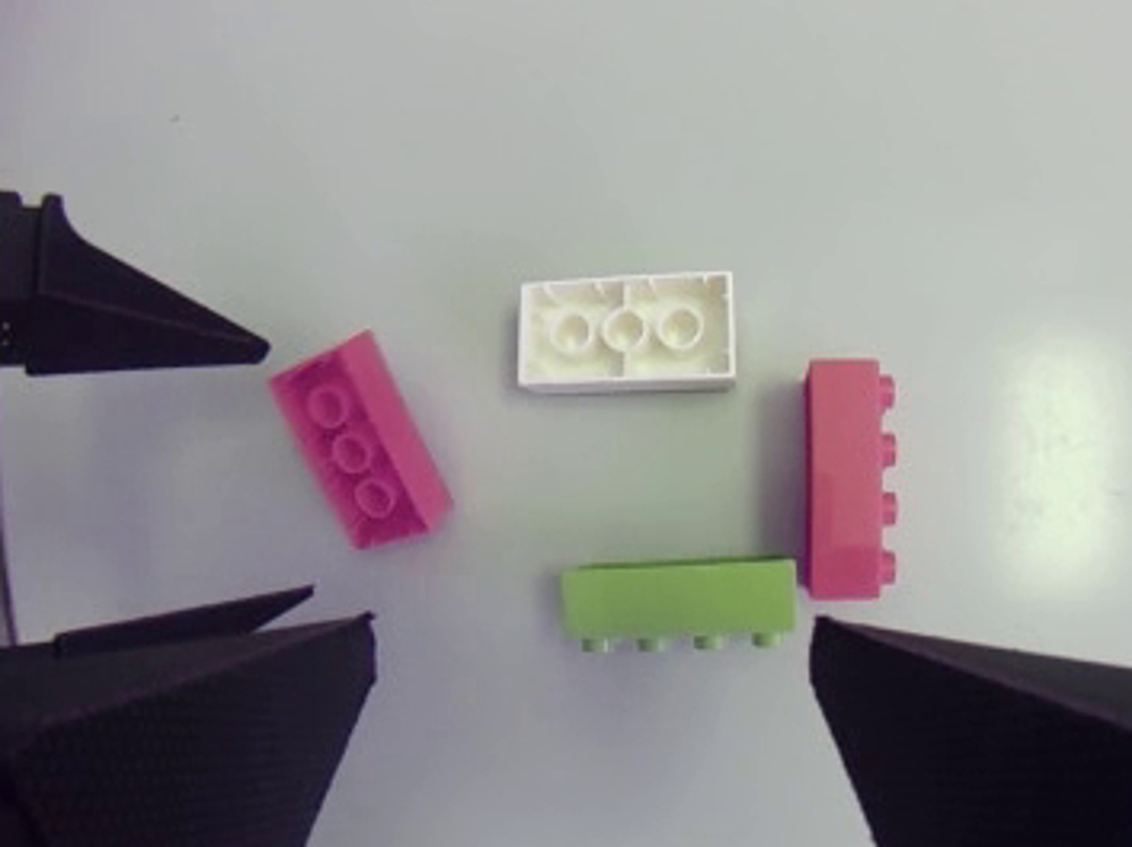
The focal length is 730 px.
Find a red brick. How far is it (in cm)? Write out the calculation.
Pixel: (849, 477)
Endpoints: (850, 359), (850, 599)
Size in the image = 599 - 359 = 240 px
Real size ≈ 6.3 cm
Depth = focal length × real size / size in the image = 730 × 6.3 / 240 = 19.2 cm
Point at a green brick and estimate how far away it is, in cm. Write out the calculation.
Pixel: (679, 596)
Endpoints: (560, 610), (796, 600)
Size in the image = √((796 - 560)² + (610 - 600)²) = 236 px
Real size ≈ 6.3 cm
Depth = focal length × real size / size in the image = 730 × 6.3 / 236 = 19.5 cm
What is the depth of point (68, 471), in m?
0.292
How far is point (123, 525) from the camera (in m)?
0.279
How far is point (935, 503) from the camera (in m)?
0.204
